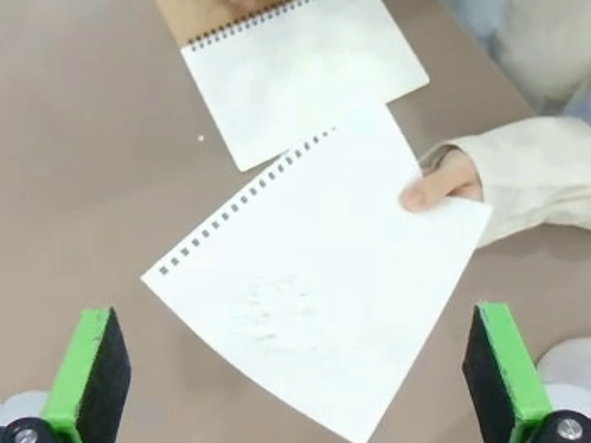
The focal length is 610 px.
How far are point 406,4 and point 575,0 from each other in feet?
0.589

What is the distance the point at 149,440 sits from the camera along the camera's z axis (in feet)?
1.687

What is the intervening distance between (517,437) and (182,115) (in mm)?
506

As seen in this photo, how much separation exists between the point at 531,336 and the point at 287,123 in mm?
304

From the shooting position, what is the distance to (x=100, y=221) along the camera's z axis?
21.64 inches

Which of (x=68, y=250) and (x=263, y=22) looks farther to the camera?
(x=263, y=22)

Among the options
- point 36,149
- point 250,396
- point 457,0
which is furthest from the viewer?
point 457,0

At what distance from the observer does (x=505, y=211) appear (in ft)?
1.553

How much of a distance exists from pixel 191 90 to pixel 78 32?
0.465ft

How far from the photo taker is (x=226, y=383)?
0.525 meters

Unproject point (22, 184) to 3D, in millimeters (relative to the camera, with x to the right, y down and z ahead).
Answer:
(-266, -32, 555)

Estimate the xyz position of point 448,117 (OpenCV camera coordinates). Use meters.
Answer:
(0.148, -0.101, 0.574)

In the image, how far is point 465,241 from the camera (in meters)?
0.454

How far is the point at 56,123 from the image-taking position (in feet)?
1.857

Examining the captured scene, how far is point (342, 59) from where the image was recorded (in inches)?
22.97

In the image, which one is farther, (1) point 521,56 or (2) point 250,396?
(1) point 521,56

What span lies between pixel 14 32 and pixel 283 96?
0.988 ft

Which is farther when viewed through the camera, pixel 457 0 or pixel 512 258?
pixel 457 0

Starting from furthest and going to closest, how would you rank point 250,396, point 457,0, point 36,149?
1. point 457,0
2. point 36,149
3. point 250,396

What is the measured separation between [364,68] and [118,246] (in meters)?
0.289

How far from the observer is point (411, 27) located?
1.943ft

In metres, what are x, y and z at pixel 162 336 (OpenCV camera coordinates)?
(-0.119, 0.102, 0.532)

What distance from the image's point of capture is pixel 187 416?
519 mm
